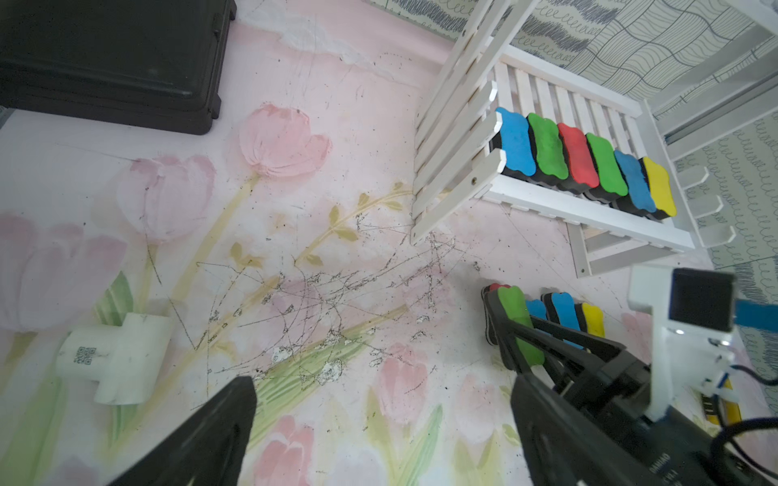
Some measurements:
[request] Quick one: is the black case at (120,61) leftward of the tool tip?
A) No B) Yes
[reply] B)
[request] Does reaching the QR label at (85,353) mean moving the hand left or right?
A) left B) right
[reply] A)
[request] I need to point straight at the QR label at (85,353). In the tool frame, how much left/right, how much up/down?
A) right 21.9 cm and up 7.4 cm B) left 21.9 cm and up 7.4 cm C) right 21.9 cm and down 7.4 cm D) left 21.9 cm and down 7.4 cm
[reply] D)
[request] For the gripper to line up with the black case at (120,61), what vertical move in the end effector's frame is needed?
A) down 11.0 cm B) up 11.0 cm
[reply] B)
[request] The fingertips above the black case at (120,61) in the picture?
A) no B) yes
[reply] A)
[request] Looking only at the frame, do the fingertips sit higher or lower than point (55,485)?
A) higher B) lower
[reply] A)
